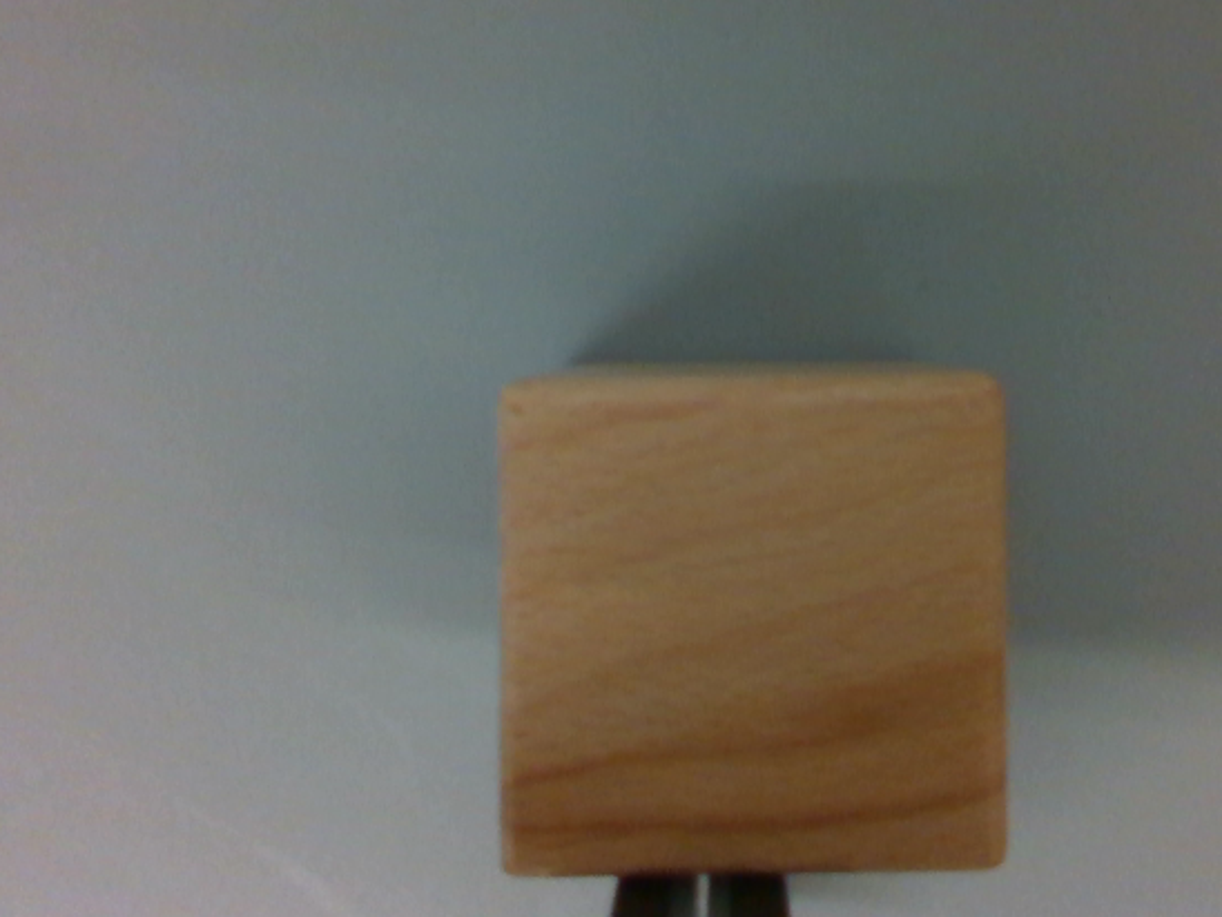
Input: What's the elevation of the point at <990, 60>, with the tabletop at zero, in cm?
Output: 0.0
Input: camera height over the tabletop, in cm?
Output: 15.9
